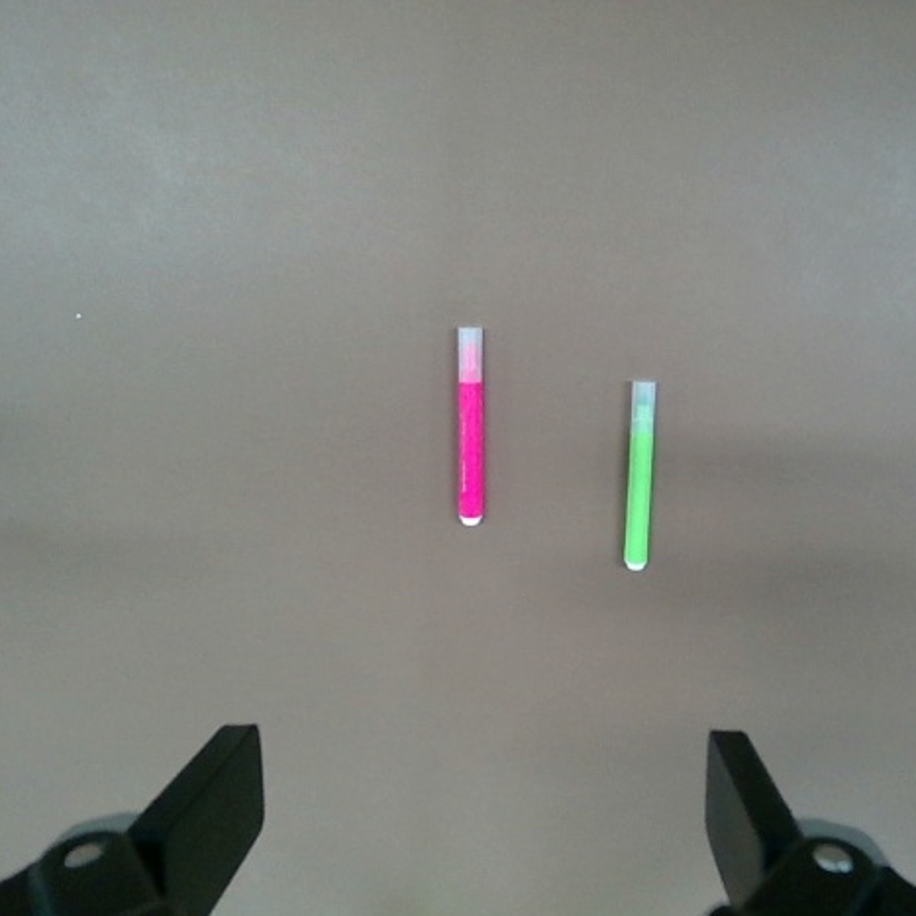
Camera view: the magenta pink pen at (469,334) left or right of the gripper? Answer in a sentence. Relative to the gripper, the magenta pink pen at (469,334) is on the left.
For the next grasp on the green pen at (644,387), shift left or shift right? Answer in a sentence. To grasp the green pen at (644,387), the jaws have to slide right.
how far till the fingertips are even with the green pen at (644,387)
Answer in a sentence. The approach depth from the fingertips to the green pen at (644,387) is about 35.6 cm.
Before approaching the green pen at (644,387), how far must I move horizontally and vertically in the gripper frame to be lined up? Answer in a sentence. To center the green pen at (644,387) on the tool axis, the gripper moves 8.2 cm to the right and 7.7 cm up.
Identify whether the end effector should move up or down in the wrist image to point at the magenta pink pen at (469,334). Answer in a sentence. In the camera picture, the vertical way to aim at the magenta pink pen at (469,334) is up.
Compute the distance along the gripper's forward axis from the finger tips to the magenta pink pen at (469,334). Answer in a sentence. Along where the gripper points, the separation between its tips and the magenta pink pen at (469,334) is 34.3 cm.
